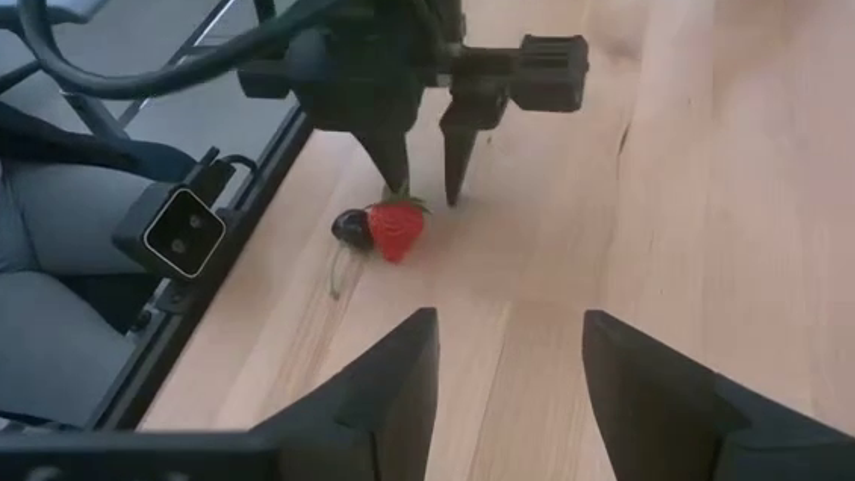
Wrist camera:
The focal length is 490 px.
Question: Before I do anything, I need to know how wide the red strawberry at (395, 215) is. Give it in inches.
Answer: Approximately 1.2 in.

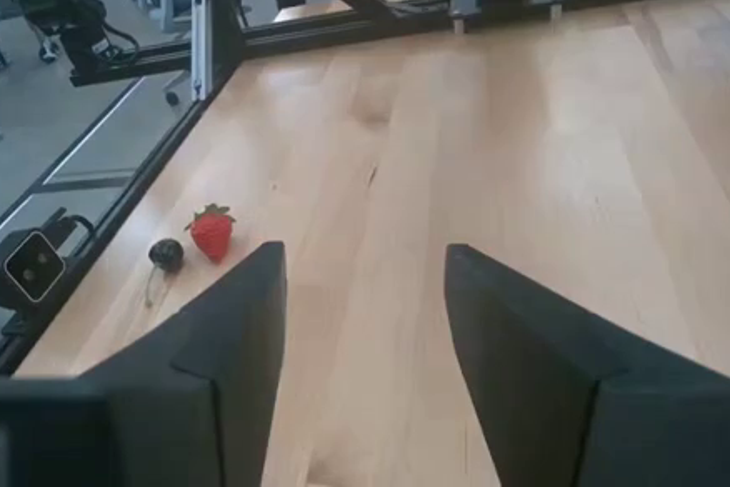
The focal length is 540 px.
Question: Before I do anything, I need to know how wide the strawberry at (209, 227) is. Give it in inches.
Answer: Approximately 1.4 in.

